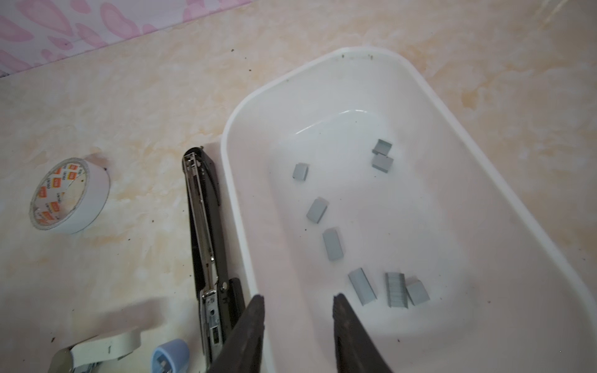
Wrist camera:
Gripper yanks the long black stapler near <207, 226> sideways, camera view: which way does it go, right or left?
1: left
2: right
2: right

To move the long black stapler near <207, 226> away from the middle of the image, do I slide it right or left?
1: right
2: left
2: left

